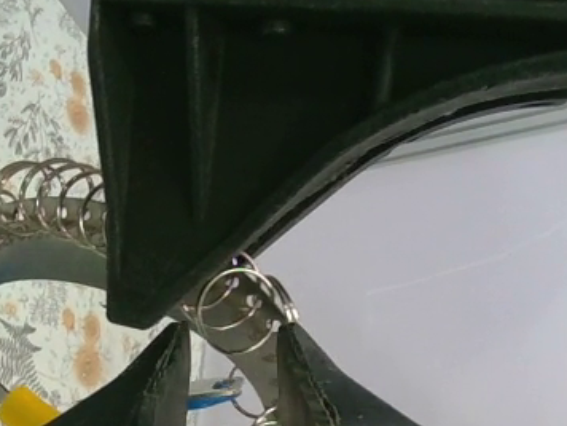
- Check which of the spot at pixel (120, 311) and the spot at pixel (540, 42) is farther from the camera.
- Between the spot at pixel (540, 42) and the spot at pixel (120, 311), the one that lies farther from the camera is the spot at pixel (120, 311).
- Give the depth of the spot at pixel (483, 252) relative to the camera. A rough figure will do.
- The distance between the lens and the spot at pixel (483, 252) is 842 millimetres.
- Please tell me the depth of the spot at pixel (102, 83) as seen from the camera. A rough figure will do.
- The distance from the camera to the spot at pixel (102, 83) comes out to 135 millimetres.
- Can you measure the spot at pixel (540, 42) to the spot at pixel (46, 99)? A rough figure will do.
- The straight-line distance between the spot at pixel (540, 42) and the spot at pixel (46, 99) is 617 millimetres.
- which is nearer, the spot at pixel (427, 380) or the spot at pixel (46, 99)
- Comparing the spot at pixel (427, 380) and the spot at pixel (46, 99), the smaller distance from the camera belongs to the spot at pixel (46, 99).
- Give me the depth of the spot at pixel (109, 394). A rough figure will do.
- The camera is separated from the spot at pixel (109, 394) by 94 millimetres.
